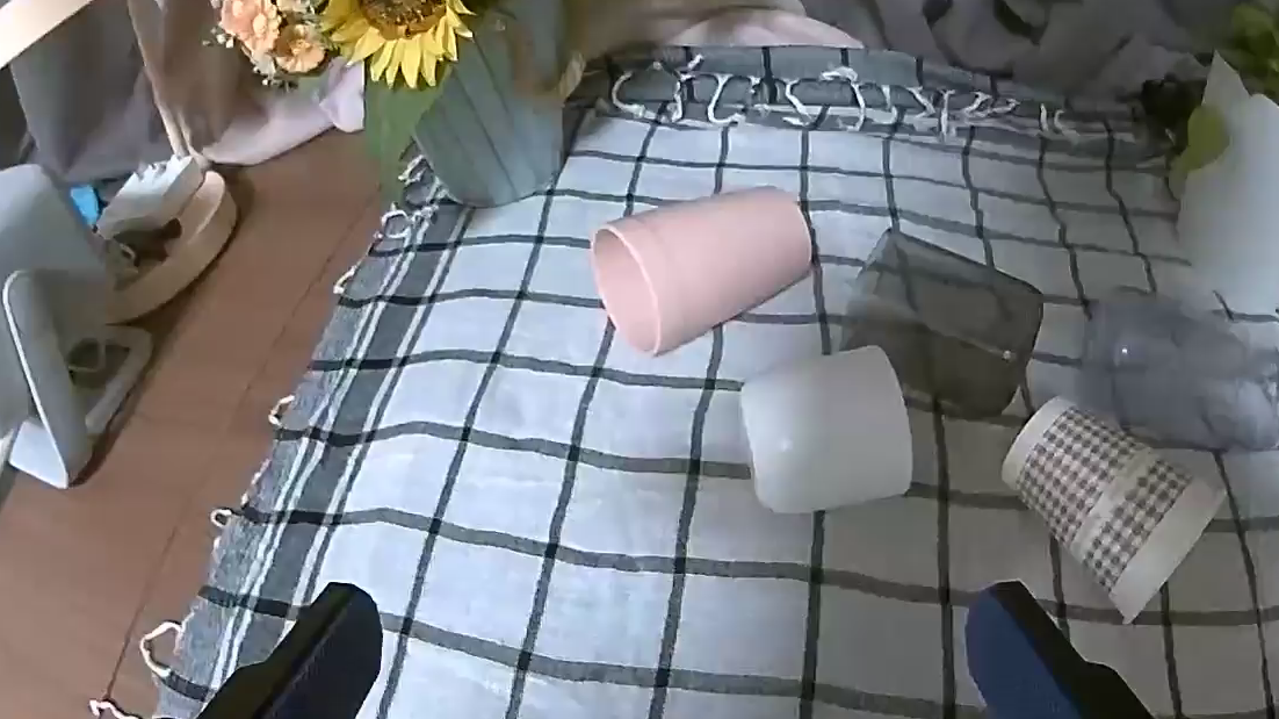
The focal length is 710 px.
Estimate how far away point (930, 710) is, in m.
0.257
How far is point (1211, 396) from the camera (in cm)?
29.1
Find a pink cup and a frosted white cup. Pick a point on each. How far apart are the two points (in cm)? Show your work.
Pink cup: at (678, 271), depth ~ 34.4 cm
Frosted white cup: at (826, 422), depth ~ 28.3 cm
Difference across the image ~ 9.2 cm
Depth difference = 34.4 - 28.3 = 6.1 cm
Total distance = sqrt(difference across the image**2 + depth difference**2) = sqrt(9.2**2 + 6.1**2) = 11.0 cm
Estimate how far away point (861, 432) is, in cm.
28.0
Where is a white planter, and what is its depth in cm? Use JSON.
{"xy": [1264, 213], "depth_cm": 32.6}
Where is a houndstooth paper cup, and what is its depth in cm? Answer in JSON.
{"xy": [1129, 517], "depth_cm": 24.2}
